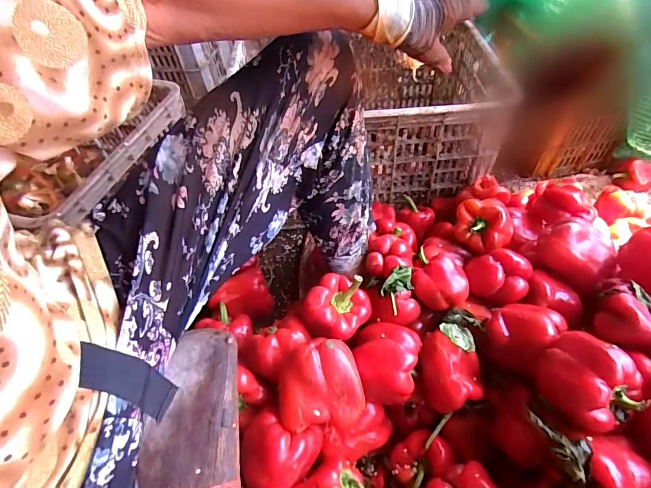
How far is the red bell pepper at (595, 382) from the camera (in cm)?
42.8
